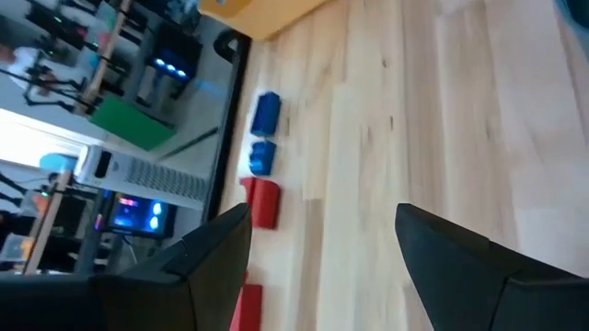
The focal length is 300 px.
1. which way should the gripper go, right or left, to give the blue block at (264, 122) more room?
right
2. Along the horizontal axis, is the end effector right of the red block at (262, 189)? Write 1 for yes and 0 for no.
1
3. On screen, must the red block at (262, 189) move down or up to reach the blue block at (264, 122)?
up
